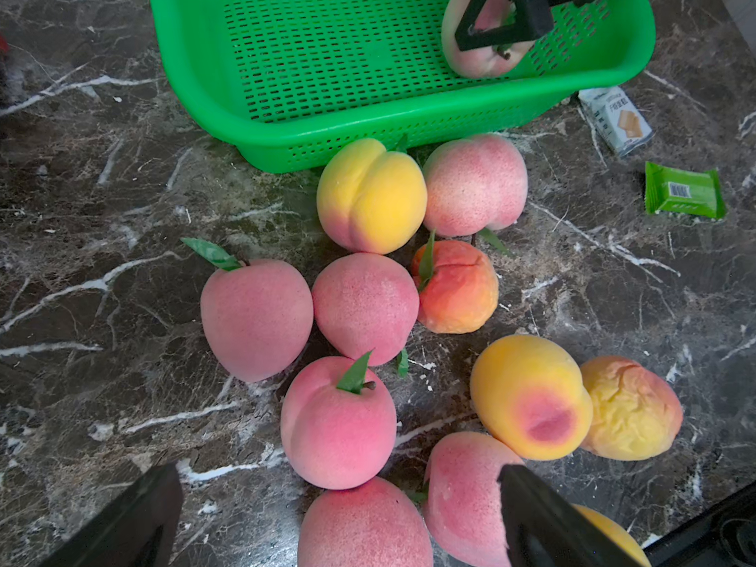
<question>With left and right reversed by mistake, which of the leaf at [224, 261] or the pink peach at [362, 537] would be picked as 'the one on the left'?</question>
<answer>the pink peach</answer>
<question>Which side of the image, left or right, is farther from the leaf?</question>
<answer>right</answer>
